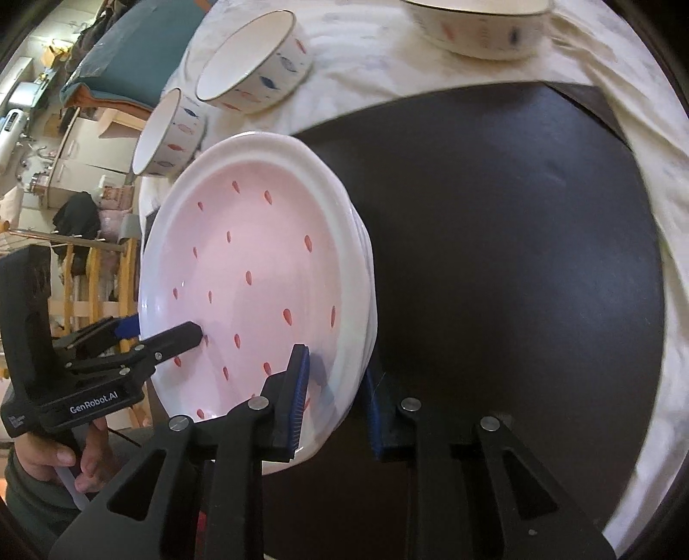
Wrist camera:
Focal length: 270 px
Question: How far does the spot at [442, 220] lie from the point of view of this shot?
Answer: 0.119 meters.

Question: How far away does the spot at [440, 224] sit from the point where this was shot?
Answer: 0.120 meters.

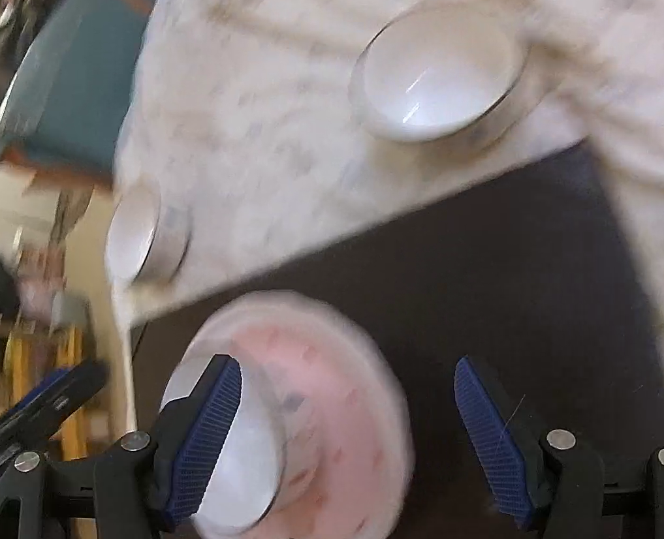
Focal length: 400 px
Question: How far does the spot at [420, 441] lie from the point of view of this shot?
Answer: 0.220 meters.

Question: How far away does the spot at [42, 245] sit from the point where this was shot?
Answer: 1.947 meters.

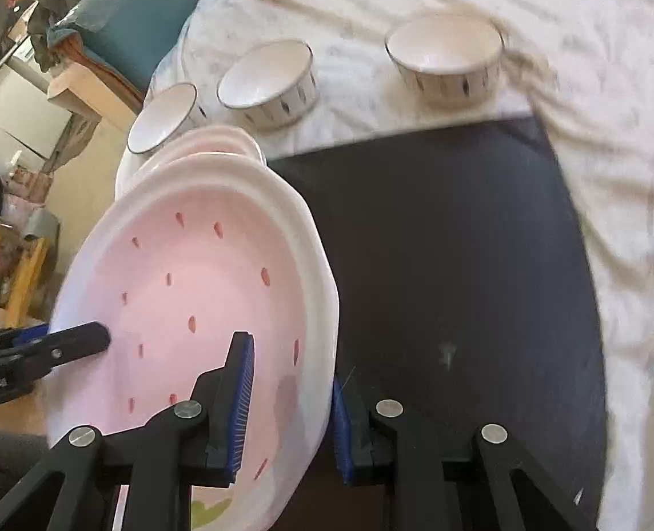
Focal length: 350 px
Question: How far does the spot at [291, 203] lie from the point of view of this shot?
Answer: 0.127 meters.

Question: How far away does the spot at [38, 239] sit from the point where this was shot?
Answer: 1.129 meters.

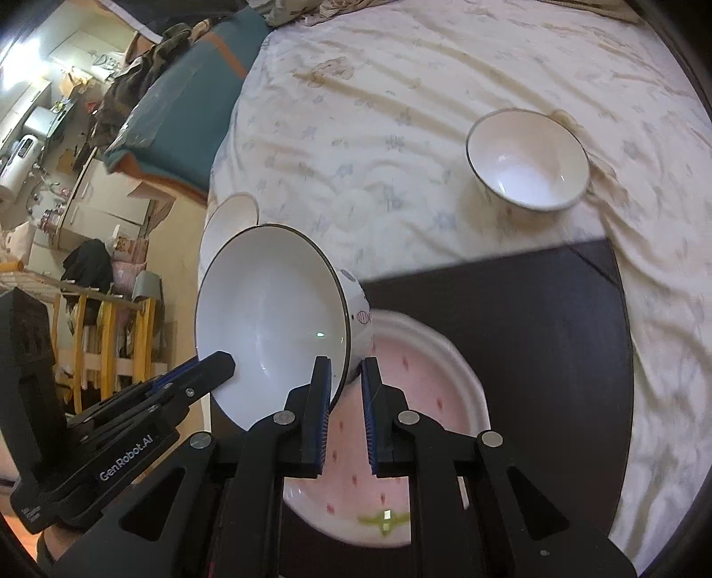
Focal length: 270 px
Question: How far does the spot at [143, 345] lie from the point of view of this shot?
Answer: 1.123 meters.

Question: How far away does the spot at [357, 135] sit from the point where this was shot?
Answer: 0.304 meters.

